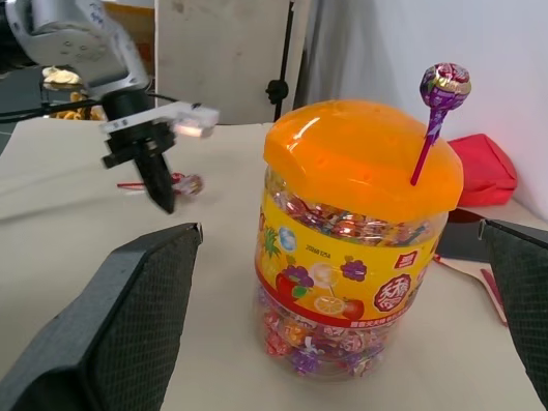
Which of the lollipop or the orange lid leaves more empty space between itself and the top of the image?
Answer:
the orange lid
To spot the lollipop near the end of an edge-to-edge sweep of the photo, should the sweep begin at the left or right edge?
Answer:
left
Counting items across the picture from one side, which side, right or left, should you count from for the lollipop to be counted before the orange lid?
Answer:
right
Cutting away the image from the bottom up, is the orange lid gone before the lollipop?
Answer:
yes
